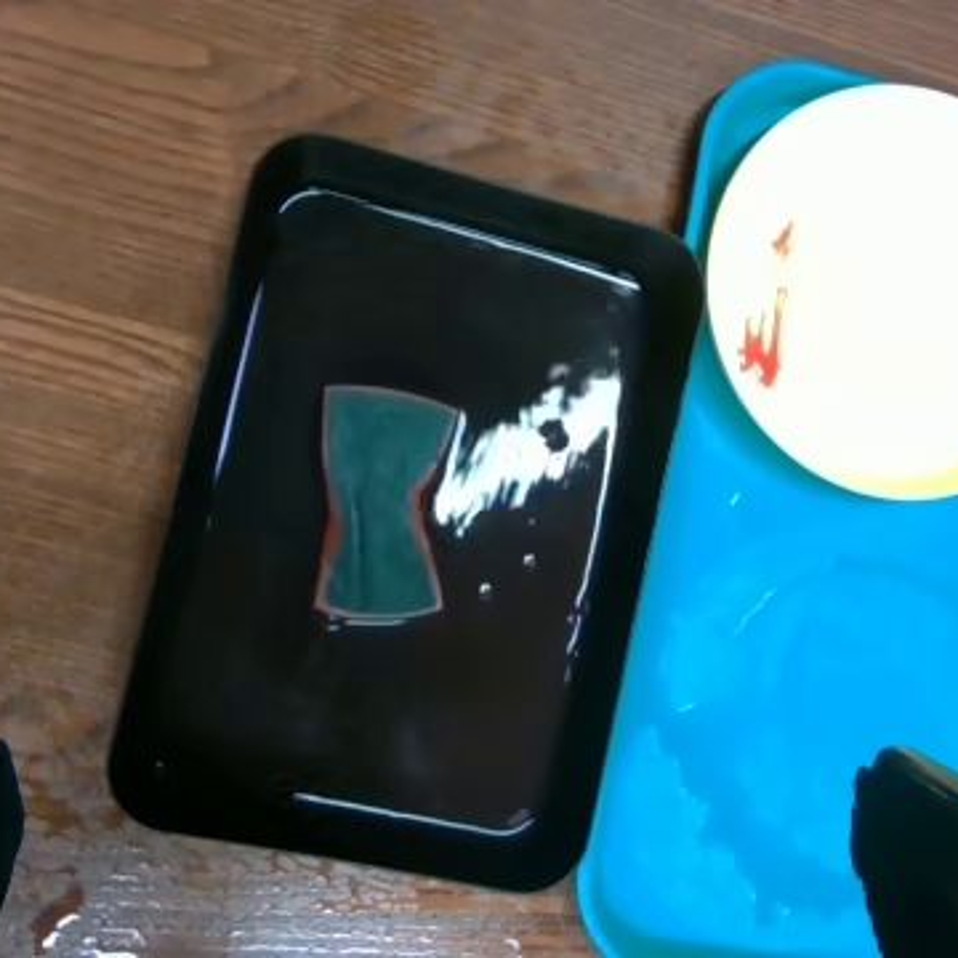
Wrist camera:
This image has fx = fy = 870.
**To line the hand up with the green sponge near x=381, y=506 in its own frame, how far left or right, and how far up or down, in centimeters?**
Move 2.5cm left and 10.0cm down.

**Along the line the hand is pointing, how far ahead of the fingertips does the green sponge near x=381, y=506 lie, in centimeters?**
Approximately 25.6cm.

